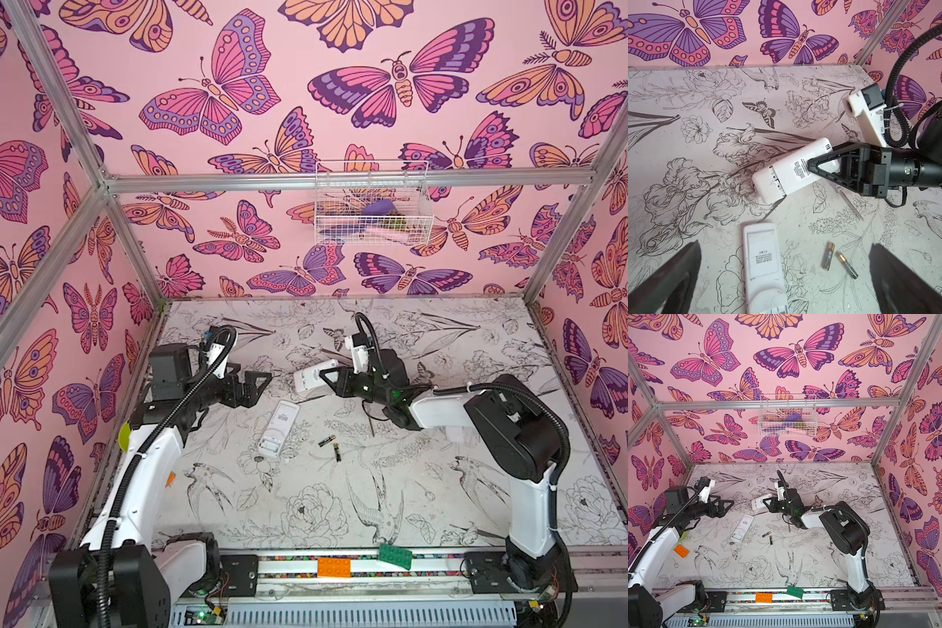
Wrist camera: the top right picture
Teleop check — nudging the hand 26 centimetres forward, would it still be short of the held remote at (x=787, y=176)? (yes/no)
no
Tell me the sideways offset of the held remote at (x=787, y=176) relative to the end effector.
0.8 centimetres right
